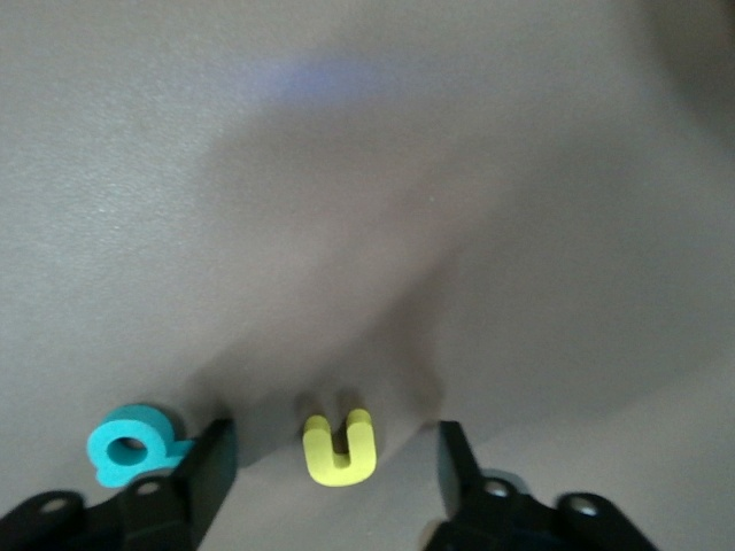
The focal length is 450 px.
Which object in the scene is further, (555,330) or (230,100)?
(555,330)

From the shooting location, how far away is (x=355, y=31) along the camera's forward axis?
4.75 inches

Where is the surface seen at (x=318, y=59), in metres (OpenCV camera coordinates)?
(-0.014, -0.060, 0.122)

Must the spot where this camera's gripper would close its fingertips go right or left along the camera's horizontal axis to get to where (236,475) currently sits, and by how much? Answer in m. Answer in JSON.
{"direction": "left", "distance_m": 0.036}

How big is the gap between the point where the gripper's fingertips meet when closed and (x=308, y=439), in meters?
0.022

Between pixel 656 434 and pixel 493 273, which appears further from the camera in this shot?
pixel 656 434

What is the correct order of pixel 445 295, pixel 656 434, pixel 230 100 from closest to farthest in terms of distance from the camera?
pixel 230 100
pixel 445 295
pixel 656 434

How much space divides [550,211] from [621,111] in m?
0.035

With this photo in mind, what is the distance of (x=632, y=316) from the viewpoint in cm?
15.0

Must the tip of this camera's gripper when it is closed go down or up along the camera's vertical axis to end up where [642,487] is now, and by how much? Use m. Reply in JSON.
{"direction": "down", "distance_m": 0.022}

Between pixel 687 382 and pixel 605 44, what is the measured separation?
0.120 meters

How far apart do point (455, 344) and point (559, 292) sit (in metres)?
0.038

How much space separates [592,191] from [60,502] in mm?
166

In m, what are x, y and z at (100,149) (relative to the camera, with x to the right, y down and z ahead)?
(-0.075, -0.036, 0.123)

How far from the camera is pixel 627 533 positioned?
0.094 m

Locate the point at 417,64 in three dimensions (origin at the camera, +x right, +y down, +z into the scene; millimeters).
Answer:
(13, -60, 124)

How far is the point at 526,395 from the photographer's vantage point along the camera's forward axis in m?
0.155

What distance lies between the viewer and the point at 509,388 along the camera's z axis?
154mm

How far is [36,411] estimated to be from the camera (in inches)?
5.56

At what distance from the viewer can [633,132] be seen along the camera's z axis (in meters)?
0.134

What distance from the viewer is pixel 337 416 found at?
0.151 m

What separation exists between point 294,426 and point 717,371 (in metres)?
0.152

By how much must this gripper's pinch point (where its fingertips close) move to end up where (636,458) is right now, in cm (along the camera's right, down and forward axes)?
(11.2, 0.9, 0.3)

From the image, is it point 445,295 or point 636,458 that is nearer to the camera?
point 445,295

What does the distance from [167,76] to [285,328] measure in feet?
0.260

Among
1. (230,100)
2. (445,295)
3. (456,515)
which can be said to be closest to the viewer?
(456,515)

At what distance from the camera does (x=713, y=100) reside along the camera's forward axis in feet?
0.437
